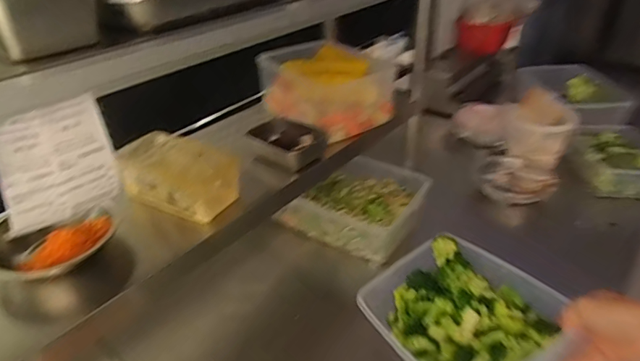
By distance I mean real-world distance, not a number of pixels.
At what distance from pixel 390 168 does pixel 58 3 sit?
85.7 cm

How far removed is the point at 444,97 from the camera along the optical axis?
1.564 m

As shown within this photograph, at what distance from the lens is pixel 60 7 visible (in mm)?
407

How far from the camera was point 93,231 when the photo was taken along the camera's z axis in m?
0.616

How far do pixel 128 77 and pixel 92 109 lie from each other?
56 mm

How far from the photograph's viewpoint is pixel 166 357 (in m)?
0.825

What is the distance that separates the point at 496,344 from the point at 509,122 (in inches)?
33.39

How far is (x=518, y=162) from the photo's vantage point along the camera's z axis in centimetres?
123.7

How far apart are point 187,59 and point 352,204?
62.4 cm

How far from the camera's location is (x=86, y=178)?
1.484 feet

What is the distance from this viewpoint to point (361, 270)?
107.2 cm

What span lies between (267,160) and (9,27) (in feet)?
1.502

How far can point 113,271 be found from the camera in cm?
63.9

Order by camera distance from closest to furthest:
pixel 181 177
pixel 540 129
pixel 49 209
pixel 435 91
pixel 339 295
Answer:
pixel 49 209
pixel 181 177
pixel 339 295
pixel 540 129
pixel 435 91

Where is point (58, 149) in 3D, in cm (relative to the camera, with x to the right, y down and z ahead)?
(-24.9, -2.9, 42.4)

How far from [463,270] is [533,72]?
1.263 metres

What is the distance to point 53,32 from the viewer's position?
413 millimetres

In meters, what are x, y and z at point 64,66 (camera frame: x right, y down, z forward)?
(-0.246, -0.110, 0.429)

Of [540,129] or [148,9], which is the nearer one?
[148,9]

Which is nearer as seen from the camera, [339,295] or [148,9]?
[148,9]

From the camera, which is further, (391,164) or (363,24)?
(363,24)

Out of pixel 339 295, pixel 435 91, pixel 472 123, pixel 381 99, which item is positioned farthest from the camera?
pixel 435 91

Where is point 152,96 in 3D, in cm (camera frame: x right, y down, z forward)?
(-40.5, -20.4, 107.6)
